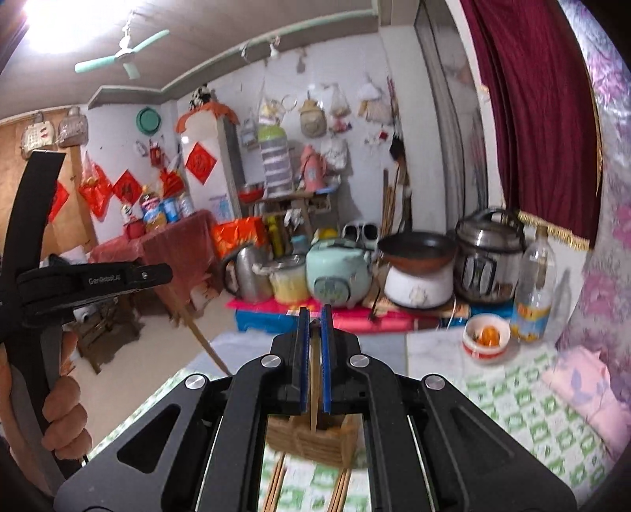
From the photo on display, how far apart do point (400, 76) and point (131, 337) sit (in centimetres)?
304.4

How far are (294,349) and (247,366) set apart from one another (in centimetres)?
2.2

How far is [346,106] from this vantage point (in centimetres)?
185.3

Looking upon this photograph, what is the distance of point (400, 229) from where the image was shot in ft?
6.670

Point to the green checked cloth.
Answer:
(560,416)

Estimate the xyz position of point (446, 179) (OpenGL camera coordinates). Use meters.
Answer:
(1.072, 0.602, -1.732)

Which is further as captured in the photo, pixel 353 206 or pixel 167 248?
pixel 353 206

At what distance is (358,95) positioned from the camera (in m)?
1.781

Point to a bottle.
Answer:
(532,286)

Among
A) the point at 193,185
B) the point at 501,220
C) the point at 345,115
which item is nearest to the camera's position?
the point at 501,220

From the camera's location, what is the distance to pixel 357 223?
214.3 centimetres

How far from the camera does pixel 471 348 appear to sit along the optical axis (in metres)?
0.407

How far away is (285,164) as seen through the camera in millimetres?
1895

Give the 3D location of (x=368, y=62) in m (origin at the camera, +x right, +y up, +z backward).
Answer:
(0.462, 1.672, -1.616)

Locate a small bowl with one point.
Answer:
[486, 334]

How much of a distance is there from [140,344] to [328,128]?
2.396 metres

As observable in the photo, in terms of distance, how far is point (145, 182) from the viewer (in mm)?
2120

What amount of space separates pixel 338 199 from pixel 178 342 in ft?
5.930

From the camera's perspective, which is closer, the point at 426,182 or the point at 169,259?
the point at 169,259

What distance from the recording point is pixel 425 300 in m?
0.622
